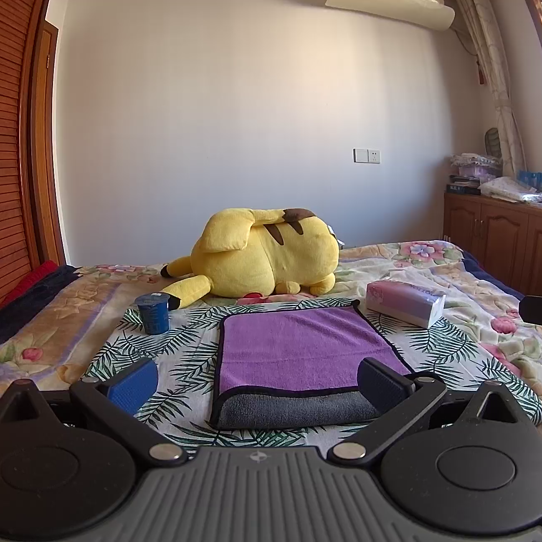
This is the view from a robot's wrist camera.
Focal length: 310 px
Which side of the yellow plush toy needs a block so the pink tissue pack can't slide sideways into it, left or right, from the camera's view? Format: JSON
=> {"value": "right"}
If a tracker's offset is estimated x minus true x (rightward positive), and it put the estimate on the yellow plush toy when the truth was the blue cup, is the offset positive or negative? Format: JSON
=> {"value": "positive"}
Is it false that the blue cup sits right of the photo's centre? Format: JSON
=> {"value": "yes"}
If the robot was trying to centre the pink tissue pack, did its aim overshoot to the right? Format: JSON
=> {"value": "no"}
